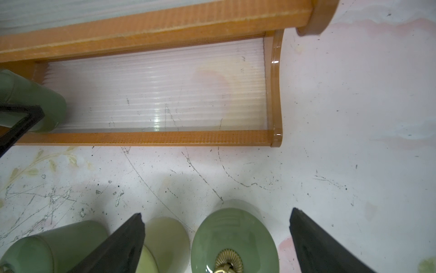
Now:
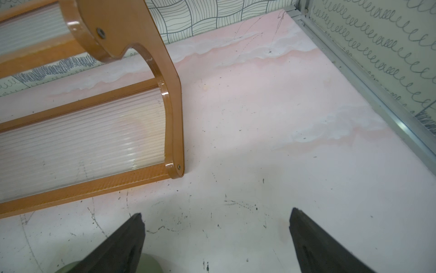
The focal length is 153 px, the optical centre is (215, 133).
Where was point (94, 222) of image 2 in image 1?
[190, 165]
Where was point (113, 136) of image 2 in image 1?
[196, 87]
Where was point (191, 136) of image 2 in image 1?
[282, 106]
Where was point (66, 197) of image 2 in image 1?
[169, 141]
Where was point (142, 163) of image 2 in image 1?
[231, 122]
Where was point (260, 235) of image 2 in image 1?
[346, 210]
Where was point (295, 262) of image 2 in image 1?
[375, 236]
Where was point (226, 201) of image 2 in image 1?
[317, 176]
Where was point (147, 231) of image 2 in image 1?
[241, 183]
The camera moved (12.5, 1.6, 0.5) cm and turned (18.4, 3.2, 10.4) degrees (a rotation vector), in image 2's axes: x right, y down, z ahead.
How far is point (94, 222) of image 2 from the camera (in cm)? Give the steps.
Same point in image 1: (190, 165)
Lens distortion: small, but non-square pixels can throw off triangulation
Estimated depth ≈ 20.0 cm
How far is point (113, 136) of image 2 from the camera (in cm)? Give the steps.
Same point in image 1: (196, 87)
Lens distortion: small
Corrected for the turn = (196, 87) rotated by (-18.4, -3.2, -10.4) degrees = (185, 142)
Disparity in x = 185 - 113 = 72 px
Pixels from centre = 185 - 215 = -30 px
Depth = (focal length × move right - pixels from centre × move ahead) / disparity = (153 × 12.5 - (-30) × 0.5) / 72 = (1912.5 - (-15)) / 72 = 1927.5 / 72 = 26.8 cm
